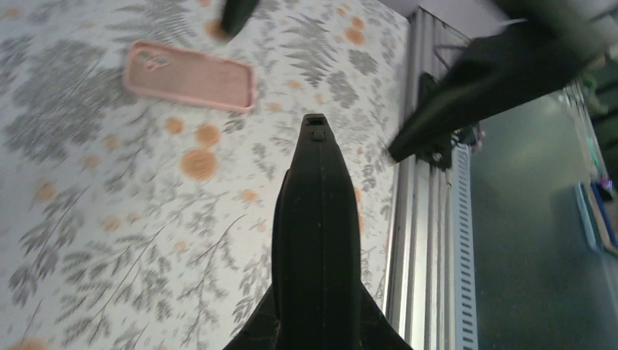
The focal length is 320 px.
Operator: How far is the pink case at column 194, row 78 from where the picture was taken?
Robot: roughly 40 cm
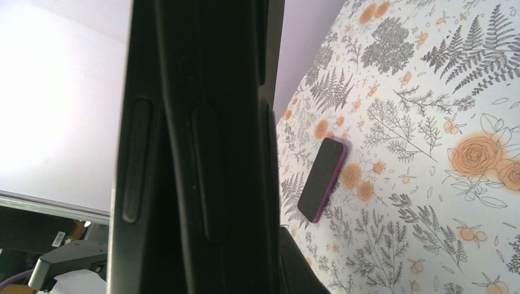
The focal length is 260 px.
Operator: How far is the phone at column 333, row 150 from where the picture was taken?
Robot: roughly 46 cm
